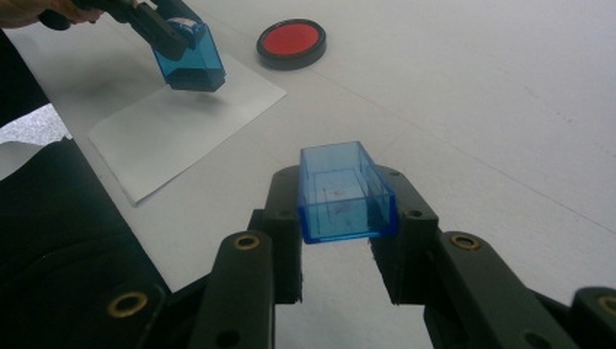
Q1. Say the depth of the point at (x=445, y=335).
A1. Relative to the camera, the point at (x=445, y=335) sits at a depth of 66mm.

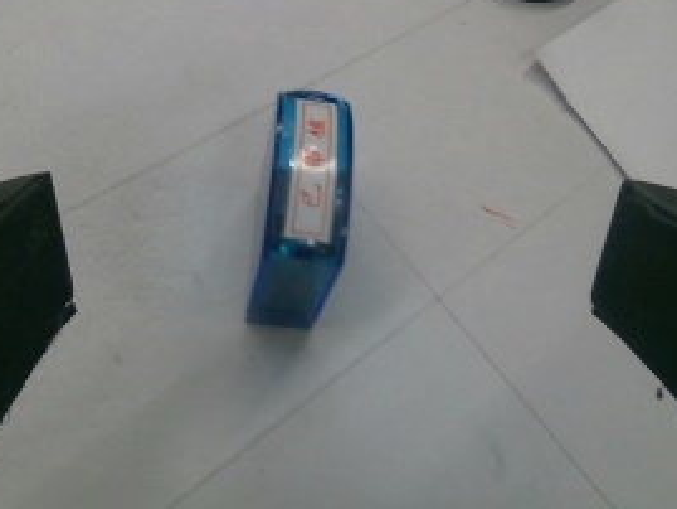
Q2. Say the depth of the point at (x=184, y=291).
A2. Relative to the camera, the point at (x=184, y=291) sits at a depth of 166mm.

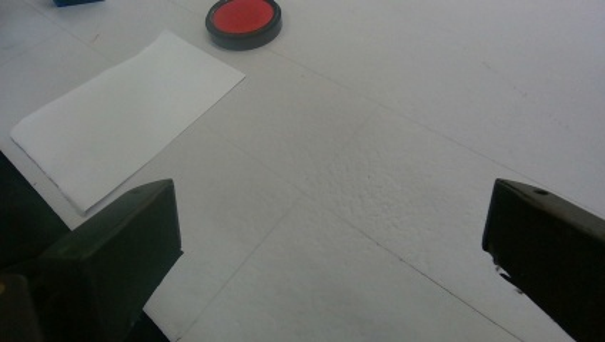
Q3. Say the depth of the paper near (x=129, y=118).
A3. Relative to the camera, the paper near (x=129, y=118) sits at a depth of 238mm.

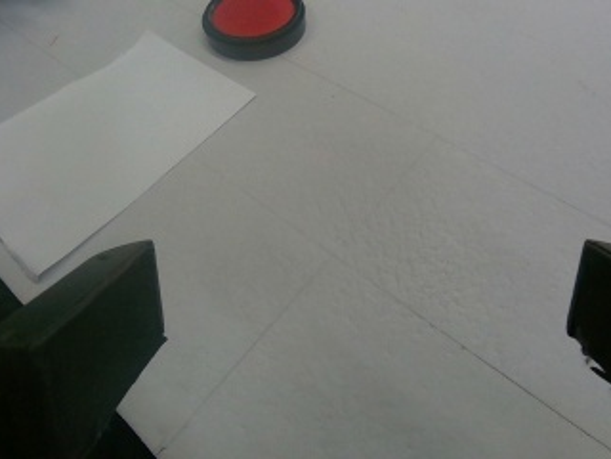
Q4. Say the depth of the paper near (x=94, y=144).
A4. Relative to the camera, the paper near (x=94, y=144) sits at a depth of 245mm.

